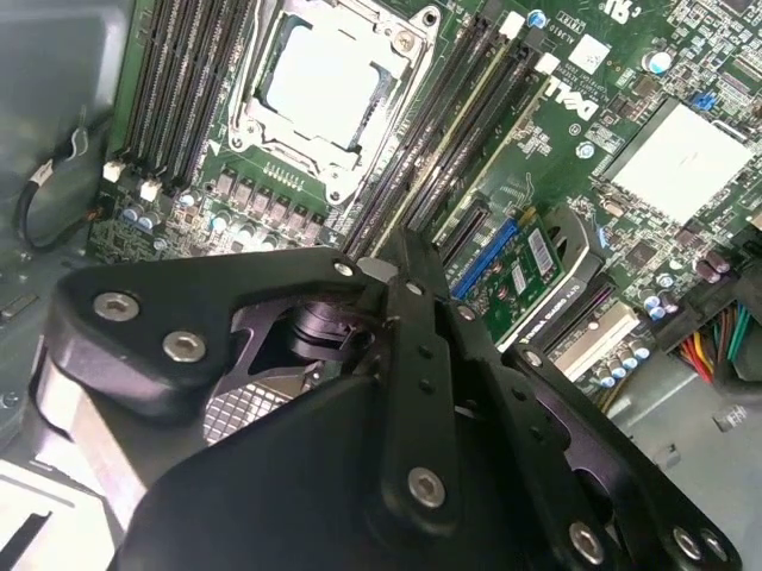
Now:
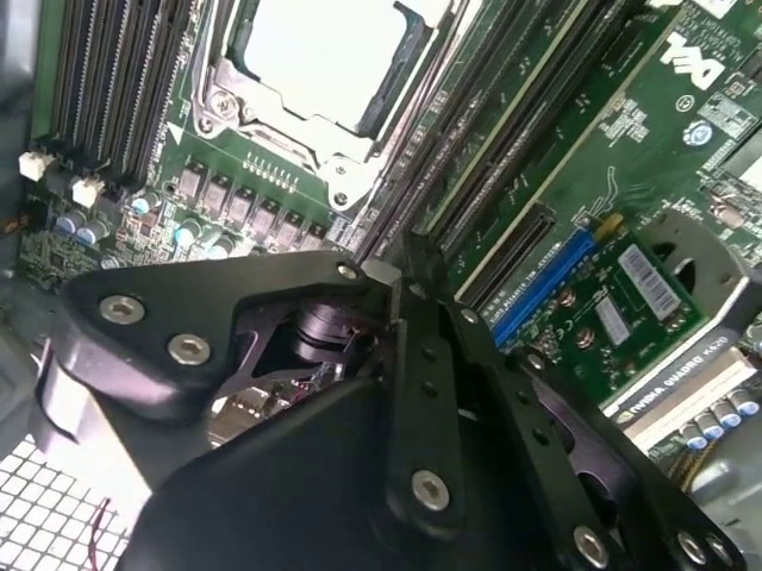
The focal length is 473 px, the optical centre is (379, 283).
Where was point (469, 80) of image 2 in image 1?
[424, 112]
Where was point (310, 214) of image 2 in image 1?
[312, 207]
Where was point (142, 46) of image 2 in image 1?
[194, 88]
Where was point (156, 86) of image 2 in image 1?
[203, 115]
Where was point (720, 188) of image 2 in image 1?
[606, 188]
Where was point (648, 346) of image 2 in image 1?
[533, 293]
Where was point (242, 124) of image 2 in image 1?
[264, 142]
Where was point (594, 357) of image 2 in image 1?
[506, 304]
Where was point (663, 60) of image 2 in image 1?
[557, 100]
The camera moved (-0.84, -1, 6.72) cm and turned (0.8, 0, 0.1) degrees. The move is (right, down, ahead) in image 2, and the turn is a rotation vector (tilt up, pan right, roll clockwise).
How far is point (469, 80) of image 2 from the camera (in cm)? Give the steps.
In image 1: (424, 112)
Lens distortion: small
With the camera's turn undone = (424, 112) rotated by (-0.8, 0, -0.1) degrees = (423, 119)
Disparity in x = 423 - 469 = -46 px
Pixels from centre = 423 - 379 = 44 px
Depth = (focal length × move right - pixels from centre × move ahead) / disparity = (473 × (-0.84) - 44 × 6.72) / (-46) = (-397.32 - 295.68) / (-46) = -693 / (-46) = 15.1 cm
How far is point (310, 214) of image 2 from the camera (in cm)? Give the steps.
In image 1: (312, 207)
Lens distortion: small
With the camera's turn undone = (312, 207) rotated by (-0.8, 0, -0.1) degrees = (312, 214)
Disparity in x = 312 - 310 = 2 px, too small to triangulate
Estimated depth ≈ 18.7 cm
